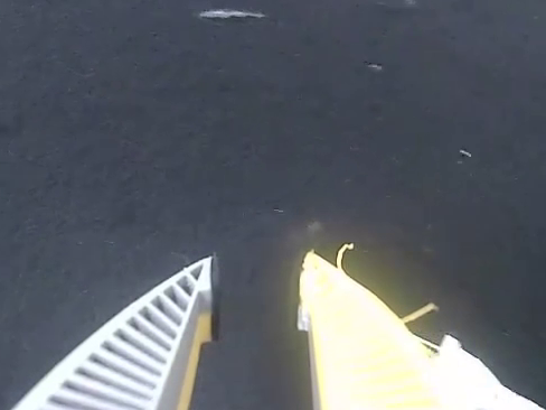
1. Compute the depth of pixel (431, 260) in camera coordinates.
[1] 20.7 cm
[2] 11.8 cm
[1] 20.7 cm
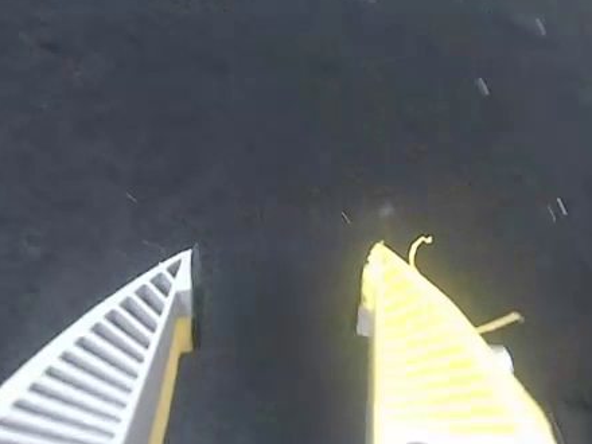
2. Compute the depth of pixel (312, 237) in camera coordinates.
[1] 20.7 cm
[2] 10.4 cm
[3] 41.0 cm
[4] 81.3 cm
[1] 20.7 cm
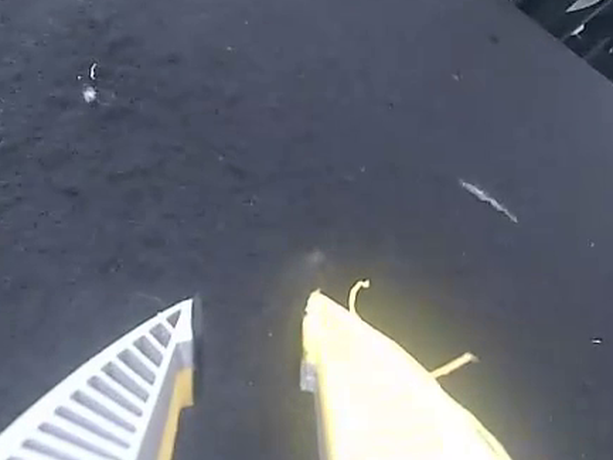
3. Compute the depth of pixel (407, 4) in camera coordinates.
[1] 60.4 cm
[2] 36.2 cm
[2] 36.2 cm
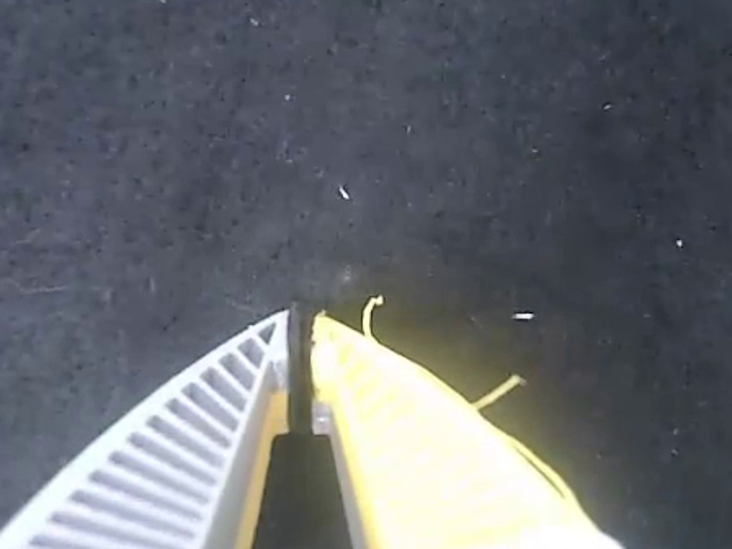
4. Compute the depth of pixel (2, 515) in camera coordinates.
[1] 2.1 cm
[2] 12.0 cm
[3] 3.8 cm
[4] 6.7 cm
[2] 12.0 cm
